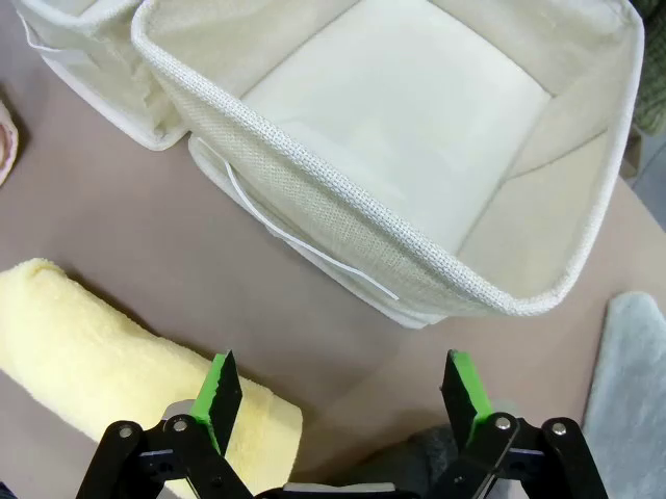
I need to know: is pixel column 348, row 244 over 9 cm from the camera? Write 1 for yes and 0 for no. 1
Given 40 cm, is the grey-teal cloth seen at column 629, row 363 nearer the camera than that? Write 1 for yes and 0 for no. 1
What's the camera depth reading for pixel column 407, row 375? Approx. 25.1 cm
How far away does pixel column 75, row 173 sit from the point where this was shot? Approx. 24.2 cm
How far do you reckon pixel column 75, row 173 is from pixel column 475, row 134? Approx. 32.3 cm
Please estimate how far pixel column 348, row 244 lies from the grey-teal cloth seen at column 629, row 363. Approx. 27.0 cm
the depth at pixel column 90, row 51? Approx. 15.0 cm
Judging by depth only, is pixel column 279, row 146 nearer to the viewer than pixel column 475, row 134? Write 1 for yes and 0 for no. 1
